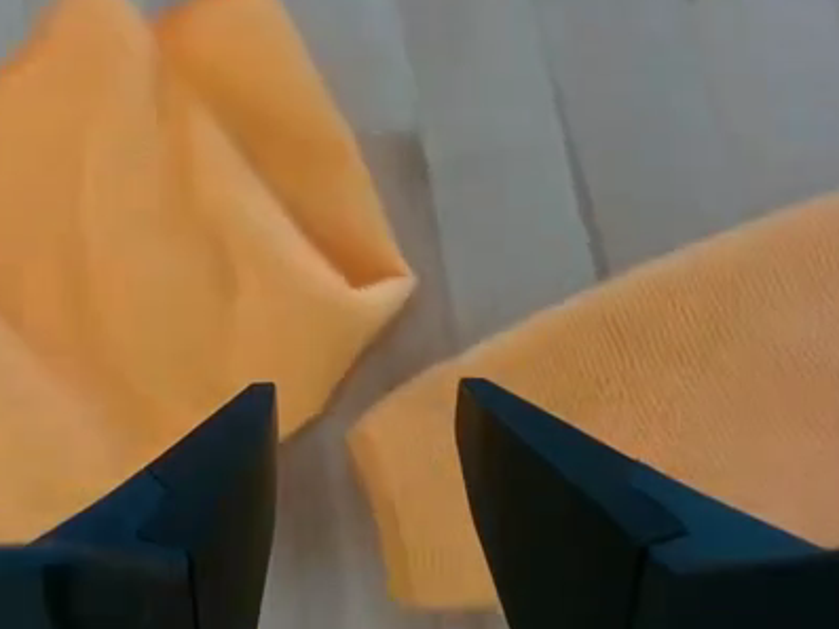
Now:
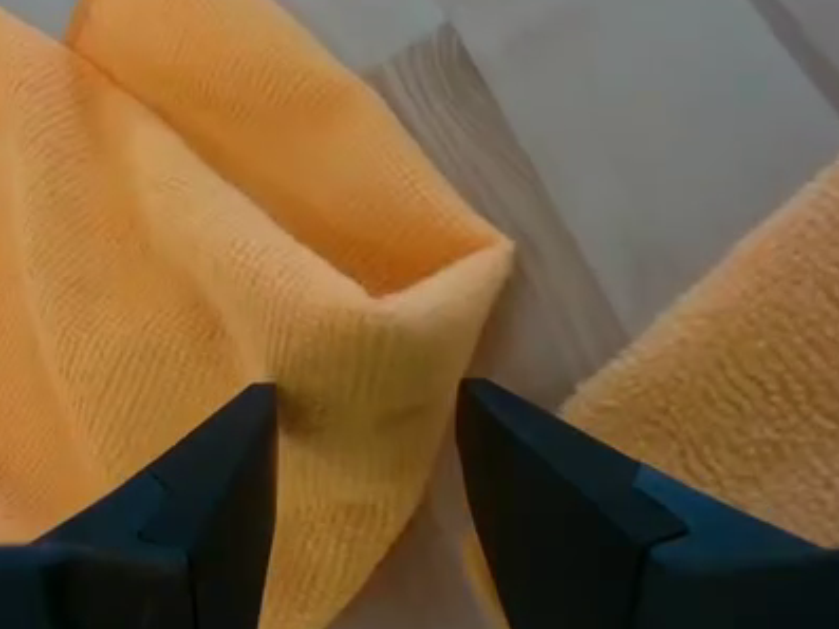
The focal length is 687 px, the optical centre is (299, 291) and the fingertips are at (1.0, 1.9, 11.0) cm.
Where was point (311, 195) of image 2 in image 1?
[310, 208]
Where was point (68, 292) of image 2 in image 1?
[120, 211]
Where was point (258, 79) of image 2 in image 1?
[290, 119]
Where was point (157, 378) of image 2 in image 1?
[178, 292]
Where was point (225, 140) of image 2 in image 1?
[257, 147]
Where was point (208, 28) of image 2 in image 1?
[268, 72]
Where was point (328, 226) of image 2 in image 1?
[315, 232]
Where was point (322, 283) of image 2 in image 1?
[317, 269]
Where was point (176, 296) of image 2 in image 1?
[205, 248]
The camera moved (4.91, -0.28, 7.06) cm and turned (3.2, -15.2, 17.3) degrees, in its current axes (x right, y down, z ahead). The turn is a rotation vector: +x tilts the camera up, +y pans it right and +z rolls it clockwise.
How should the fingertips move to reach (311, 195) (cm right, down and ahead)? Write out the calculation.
Match in image 1: (310, 208)
Lens distortion: small
Without the rotation = (310, 208) rotated by (-3.2, 15.2, -17.3) degrees = (473, 217)
Disparity in x = 473 - 311 = 162 px
Pixels from centre = 473 - 299 = 174 px
Depth = (focal length * move right - pixels from centre * move ahead) / disparity = (687 * 4.91 - 174 * 7.06) / 162 = (3373.17 - 1228.44) / 162 = 2144.73 / 162 = 13.2 cm
Right of the camera = (x - centre x) * depth / focal length = (311 - 299) * 13.2 / 687 = 0.2 cm
Down from the camera = (y - centre y) * depth / focal length = (195 - 291) * 13.2 / 687 = -1.8 cm
From the fingertips = (right, down, depth) - fingertips = (0.2, -1.8, 13.2) - (1.0, 1.9, 11.0) = (-0.8, -3.7, 2.2) cm
Between the fingers? no
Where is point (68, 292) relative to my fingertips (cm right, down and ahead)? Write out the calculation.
Match in image 1: (120, 211)
Lens distortion: small
Without the rotation = (120, 211) rotated by (-3.2, 15.2, -17.3) degrees = (295, 279)
Disparity in x = 295 - 68 = 227 px
Pixels from centre = 295 - 299 = -4 px
Depth = (focal length * move right - pixels from centre * move ahead) / disparity = (687 * 4.91 - (-4) * 7.06) / 227 = (3373.17 - (-28.24)) / 227 = 3401.41 / 227 = 15.0 cm
Right of the camera = (x - centre x) * depth / focal length = (68 - 299) * 15.0 / 687 = -5.0 cm
Down from the camera = (y - centre y) * depth / focal length = (292 - 291) * 15.0 / 687 = 0.0 cm
From the fingertips = (right, down, depth) - fingertips = (-5.0, 0.0, 15.0) - (1.0, 1.9, 11.0) = (-6.0, -1.9, 4.0) cm
Between the fingers? no
